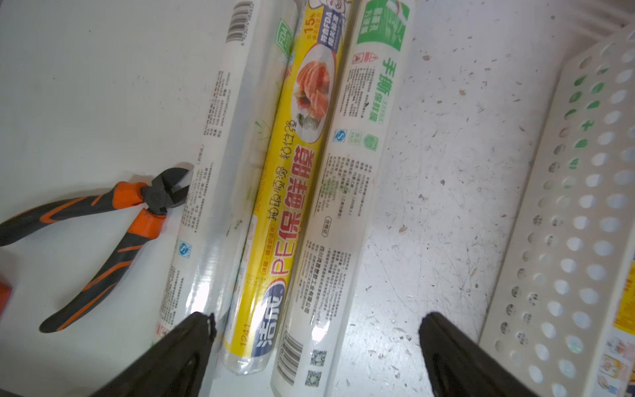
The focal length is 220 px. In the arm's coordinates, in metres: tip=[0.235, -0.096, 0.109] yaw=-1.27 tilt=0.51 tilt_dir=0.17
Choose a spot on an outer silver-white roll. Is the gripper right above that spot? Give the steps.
Outer silver-white roll: at (213, 192)
Going straight down, the gripper lands at: (310, 279)
Offset right in the picture ≈ -0.065 m
Offset up in the picture ≈ 0.056 m
Picture right, in the arm's axes = (cos(yaw), sin(yaw)) = (cos(-1.27), sin(-1.27)) = (0.296, -0.955)
Picture up, in the arm's axes = (-sin(yaw), cos(yaw)) = (0.955, 0.296)
Move = offset right × picture right + offset up × picture up = -0.065 × (0.296, -0.955) + 0.056 × (0.955, 0.296) = (0.034, 0.079) m
New position = tip + move = (0.235, -0.096) + (0.034, 0.079) = (0.269, -0.017) m
Distance to move = √(0.034² + 0.079²) = 0.086 m
Lined up (within 0.02 m)? 0.086 ≥ 0.02, so no
